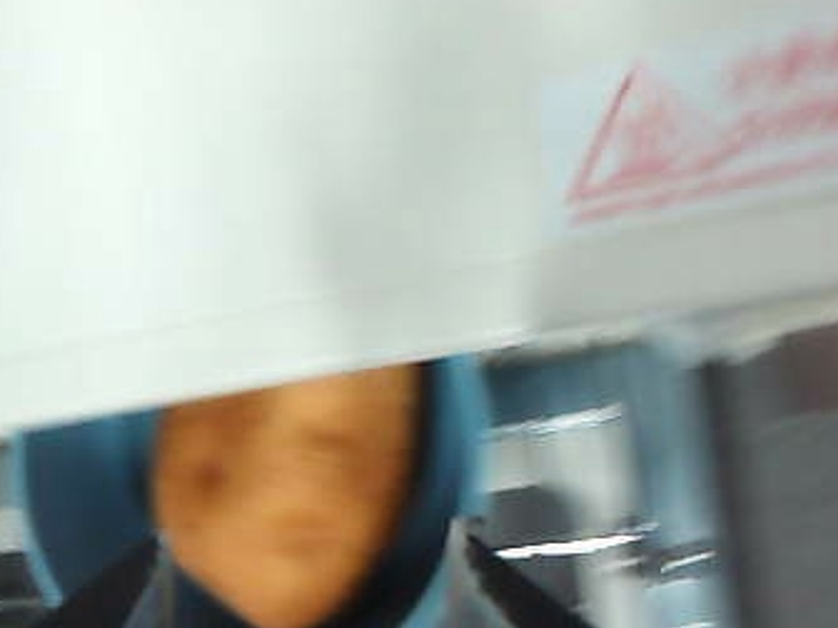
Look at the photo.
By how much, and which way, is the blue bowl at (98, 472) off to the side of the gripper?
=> left: 5.8 cm
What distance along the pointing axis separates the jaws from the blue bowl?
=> 14.6 cm
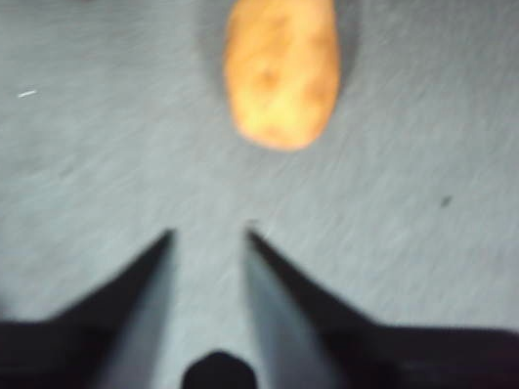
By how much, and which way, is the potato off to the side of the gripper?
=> right: 3.4 cm
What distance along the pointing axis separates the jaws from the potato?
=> 10.6 cm
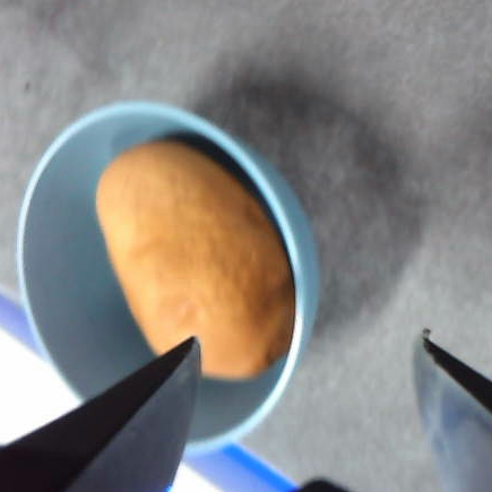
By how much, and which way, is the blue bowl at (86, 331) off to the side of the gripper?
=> left: 9.4 cm
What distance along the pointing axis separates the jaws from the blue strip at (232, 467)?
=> 7.9 cm
